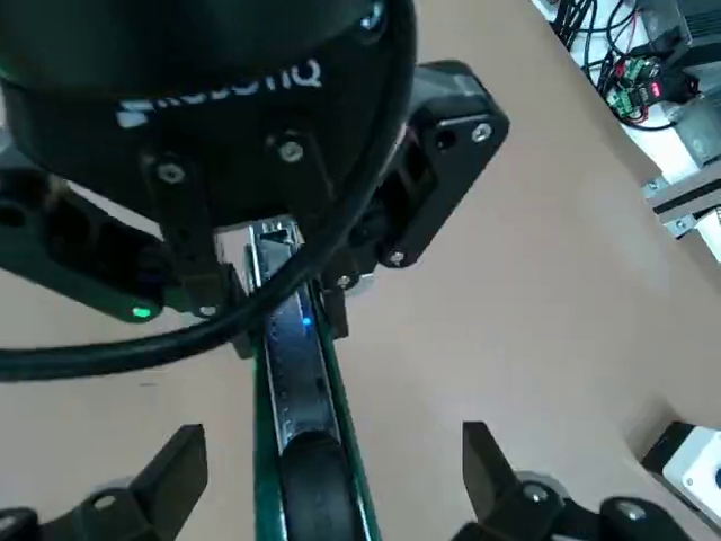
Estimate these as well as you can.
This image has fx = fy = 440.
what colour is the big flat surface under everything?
beige or light tan
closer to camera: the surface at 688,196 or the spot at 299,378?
the spot at 299,378
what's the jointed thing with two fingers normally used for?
it's used for gripping and picking up objects.
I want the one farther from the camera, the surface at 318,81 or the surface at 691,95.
the surface at 691,95
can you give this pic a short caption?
a robot's wrist view looking down past its gripper at a long, shiny object with green edges.
